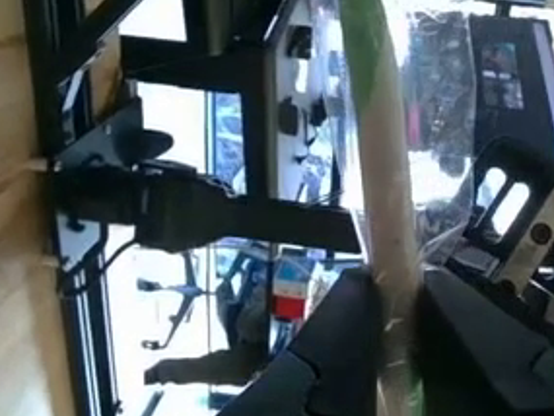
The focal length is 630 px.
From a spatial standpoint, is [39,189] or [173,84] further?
[173,84]

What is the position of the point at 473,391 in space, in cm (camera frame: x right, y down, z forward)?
(2.2, 2.0, 6.9)

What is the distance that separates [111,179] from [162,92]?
37.6 cm

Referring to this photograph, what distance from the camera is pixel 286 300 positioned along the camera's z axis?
2382 millimetres

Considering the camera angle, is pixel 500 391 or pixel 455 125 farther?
pixel 455 125

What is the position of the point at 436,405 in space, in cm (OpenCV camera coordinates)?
(2.2, 2.7, 8.5)

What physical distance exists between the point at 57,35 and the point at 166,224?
19.7 centimetres

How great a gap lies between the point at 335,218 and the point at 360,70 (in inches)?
19.15

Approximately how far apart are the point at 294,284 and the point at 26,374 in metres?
1.734

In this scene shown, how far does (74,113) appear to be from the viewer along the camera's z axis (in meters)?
0.625

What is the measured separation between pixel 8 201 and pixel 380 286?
1.795 ft

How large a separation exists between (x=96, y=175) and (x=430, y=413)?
0.581m

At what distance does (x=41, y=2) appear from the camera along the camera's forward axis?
55.0 centimetres

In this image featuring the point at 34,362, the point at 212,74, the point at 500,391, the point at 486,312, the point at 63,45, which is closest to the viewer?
the point at 500,391

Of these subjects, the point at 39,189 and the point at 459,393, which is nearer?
the point at 459,393

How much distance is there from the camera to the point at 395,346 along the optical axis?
3.67 inches

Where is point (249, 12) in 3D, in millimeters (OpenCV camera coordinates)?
(-39, -295, 944)

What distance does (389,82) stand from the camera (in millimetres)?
95

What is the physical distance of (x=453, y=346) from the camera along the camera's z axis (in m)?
0.076

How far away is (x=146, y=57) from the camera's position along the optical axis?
951 millimetres

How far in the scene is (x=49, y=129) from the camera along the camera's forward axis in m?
0.601

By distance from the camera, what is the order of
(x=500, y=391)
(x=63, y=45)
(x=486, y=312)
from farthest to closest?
(x=63, y=45)
(x=486, y=312)
(x=500, y=391)

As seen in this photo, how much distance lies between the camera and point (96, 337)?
741 mm
